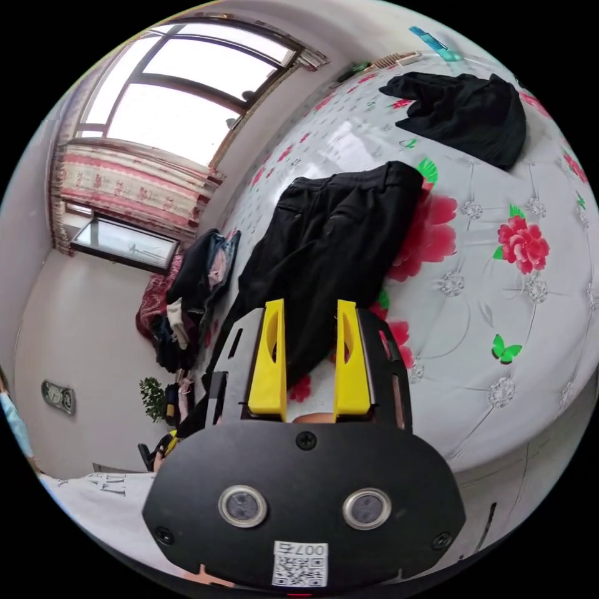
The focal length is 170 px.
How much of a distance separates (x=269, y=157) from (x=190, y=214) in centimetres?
106.3

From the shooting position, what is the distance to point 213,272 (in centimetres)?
76.0

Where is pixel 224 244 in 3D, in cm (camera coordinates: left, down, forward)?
(42.1, -32.8, 87.3)

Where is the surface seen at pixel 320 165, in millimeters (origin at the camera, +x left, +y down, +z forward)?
(-66, -488, 497)

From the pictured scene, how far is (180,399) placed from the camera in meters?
0.967

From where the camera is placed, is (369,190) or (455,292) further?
(369,190)

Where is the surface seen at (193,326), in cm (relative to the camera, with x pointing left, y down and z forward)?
(67.1, 13.2, 96.3)

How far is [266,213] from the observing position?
733 mm

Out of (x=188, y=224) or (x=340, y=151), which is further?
(x=188, y=224)

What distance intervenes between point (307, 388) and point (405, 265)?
0.277 meters

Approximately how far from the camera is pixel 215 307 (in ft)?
3.234

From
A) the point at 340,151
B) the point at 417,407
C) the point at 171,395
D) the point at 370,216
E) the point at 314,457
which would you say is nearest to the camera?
the point at 314,457

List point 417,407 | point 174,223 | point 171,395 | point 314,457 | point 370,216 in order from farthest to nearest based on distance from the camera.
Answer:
point 174,223, point 171,395, point 370,216, point 417,407, point 314,457

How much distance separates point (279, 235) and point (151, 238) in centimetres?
244.5

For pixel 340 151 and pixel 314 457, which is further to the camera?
pixel 340 151

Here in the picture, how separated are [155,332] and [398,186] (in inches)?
55.75

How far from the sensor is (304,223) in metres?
0.419

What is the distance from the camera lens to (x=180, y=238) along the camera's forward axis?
171.0cm

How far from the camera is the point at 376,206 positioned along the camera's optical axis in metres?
0.230

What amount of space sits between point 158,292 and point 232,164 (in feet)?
5.120

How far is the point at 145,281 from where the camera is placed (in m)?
1.808

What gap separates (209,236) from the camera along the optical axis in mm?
803

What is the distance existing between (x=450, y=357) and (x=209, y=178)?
6.620 feet
